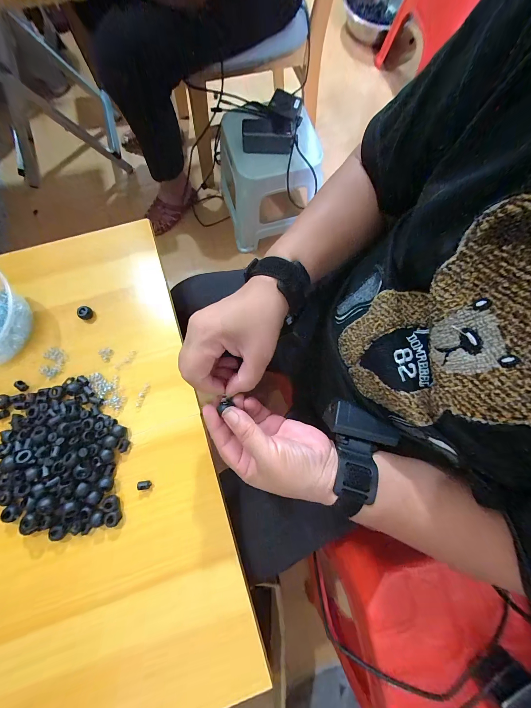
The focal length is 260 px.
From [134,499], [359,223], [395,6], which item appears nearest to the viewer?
[359,223]

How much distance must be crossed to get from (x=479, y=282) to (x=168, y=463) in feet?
1.142

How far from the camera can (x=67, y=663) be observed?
0.884 feet

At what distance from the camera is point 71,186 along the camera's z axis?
39.57 inches

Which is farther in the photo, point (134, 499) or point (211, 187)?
point (211, 187)

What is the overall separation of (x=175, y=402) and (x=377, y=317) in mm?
256

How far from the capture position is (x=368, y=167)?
0.256m

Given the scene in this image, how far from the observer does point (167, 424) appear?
1.056ft

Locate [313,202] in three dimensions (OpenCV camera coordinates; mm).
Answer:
(53, -166, 281)

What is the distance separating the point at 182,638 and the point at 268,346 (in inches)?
12.92

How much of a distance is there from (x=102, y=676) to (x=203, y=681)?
10.6cm

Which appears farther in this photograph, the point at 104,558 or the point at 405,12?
the point at 405,12

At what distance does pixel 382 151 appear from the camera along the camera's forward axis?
24.6 cm

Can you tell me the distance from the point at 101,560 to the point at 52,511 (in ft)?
0.255

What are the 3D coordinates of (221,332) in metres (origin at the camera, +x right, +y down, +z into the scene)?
(-0.035, -0.017, 0.207)

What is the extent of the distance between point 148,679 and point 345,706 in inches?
24.55

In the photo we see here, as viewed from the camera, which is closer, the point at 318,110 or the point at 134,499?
the point at 134,499

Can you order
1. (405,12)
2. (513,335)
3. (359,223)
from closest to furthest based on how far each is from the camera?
1. (513,335)
2. (359,223)
3. (405,12)

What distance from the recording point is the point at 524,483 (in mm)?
220

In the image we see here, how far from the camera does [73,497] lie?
287 mm

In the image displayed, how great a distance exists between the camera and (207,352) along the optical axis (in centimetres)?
20.7

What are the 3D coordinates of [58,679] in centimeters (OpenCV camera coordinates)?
(-21.3, 33.6, 26.5)

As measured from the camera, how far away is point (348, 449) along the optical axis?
0.806ft
